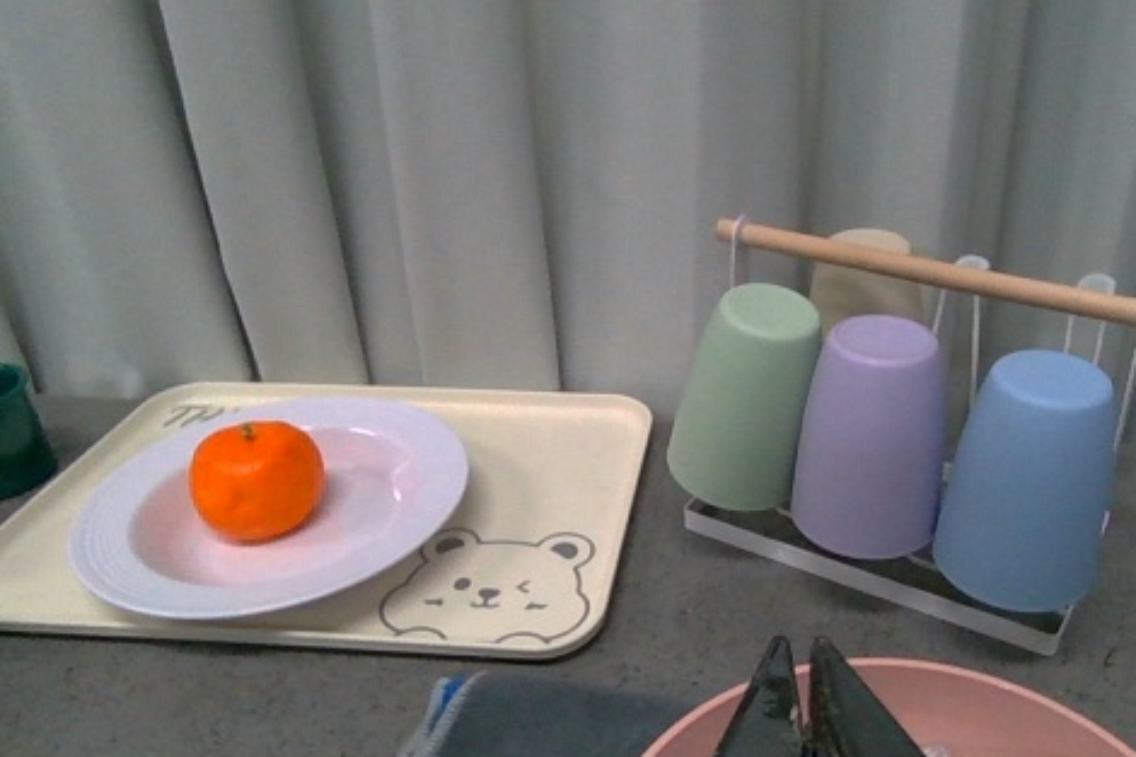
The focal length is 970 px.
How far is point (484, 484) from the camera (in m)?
0.637
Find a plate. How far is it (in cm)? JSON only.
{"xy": [146, 555], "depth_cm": 53.8}
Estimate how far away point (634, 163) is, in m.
0.617
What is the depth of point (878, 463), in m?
0.457
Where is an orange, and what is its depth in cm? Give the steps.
Position in the image: (257, 470)
Opposite edges: (256, 422), (256, 540)
Size in pixels = 540 - 422 = 118 px
Actual size ≈ 7.0 cm
Distance from the camera = focal length * actual size / size in pixels = 970 * 7.0 / 118 = 57.5 cm
